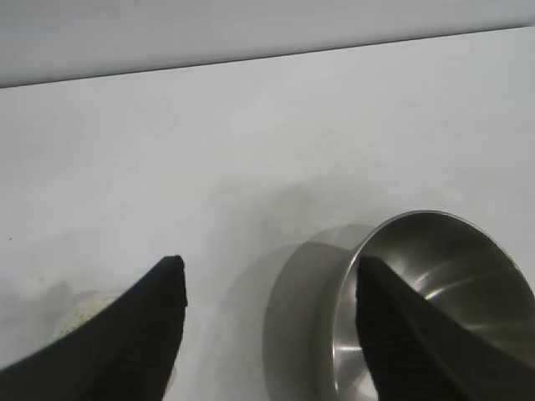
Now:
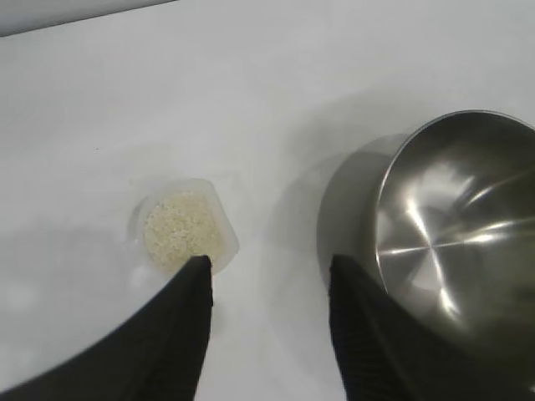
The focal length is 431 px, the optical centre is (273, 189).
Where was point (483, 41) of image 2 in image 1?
[423, 138]
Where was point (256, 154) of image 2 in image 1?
[199, 245]
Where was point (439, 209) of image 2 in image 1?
hidden
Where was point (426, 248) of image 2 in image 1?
hidden
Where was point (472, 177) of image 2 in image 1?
[423, 277]
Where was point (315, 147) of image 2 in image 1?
[263, 238]
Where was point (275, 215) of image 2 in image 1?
[217, 316]
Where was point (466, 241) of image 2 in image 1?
hidden
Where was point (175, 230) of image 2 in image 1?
hidden
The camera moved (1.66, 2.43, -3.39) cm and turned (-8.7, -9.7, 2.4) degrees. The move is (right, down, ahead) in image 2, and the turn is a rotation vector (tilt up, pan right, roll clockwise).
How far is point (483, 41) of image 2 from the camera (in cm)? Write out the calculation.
Same point in image 1: (423, 138)
Lens distortion: small
With the camera's turn undone = (423, 138) rotated by (8.7, 9.7, -2.4) degrees = (514, 54)
Shift in x = 514 - 483 = 31 px
Pixels from centre = 514 - 273 = 241 px
Depth = (focal length * move right - pixels from centre * move ahead) / shift = (431 * 1.66 - 241 * (-3.39)) / 31 = (715.46 - (-816.99)) / 31 = 1532.45 / 31 = 49.4 cm
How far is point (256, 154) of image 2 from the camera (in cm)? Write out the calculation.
Same point in image 1: (199, 245)
Lens distortion: small
With the camera's turn undone = (199, 245) rotated by (8.7, 9.7, -2.4) degrees = (274, 180)
Shift in y = 180 - 154 = 26 px
Pixels from centre = 180 - 189 = -9 px
Depth = (focal length * move down - pixels from centre * move ahead) / shift = (431 * 2.43 - (-9) * (-3.39)) / 26 = (1047.33 - 30.51) / 26 = 1016.82 / 26 = 39.1 cm
